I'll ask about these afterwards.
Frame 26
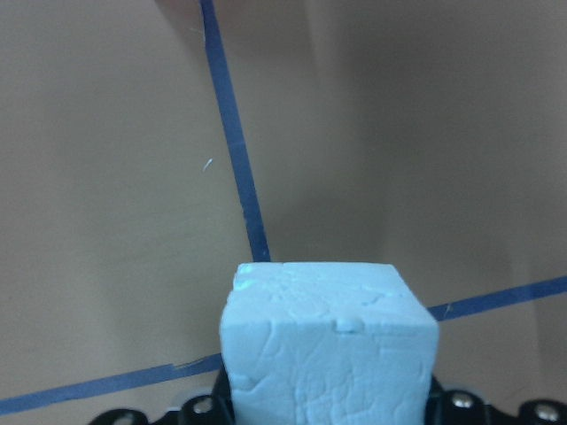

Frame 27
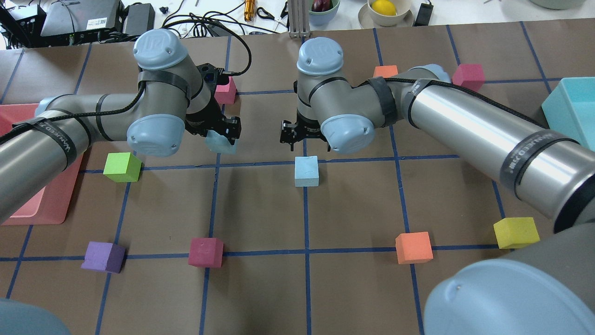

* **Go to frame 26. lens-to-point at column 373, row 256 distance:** 9.5 inches
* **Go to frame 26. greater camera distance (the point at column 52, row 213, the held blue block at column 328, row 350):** the point at column 52, row 213
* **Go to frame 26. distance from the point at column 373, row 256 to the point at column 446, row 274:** 1.8 inches
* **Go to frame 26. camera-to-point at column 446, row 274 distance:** 9.6 inches
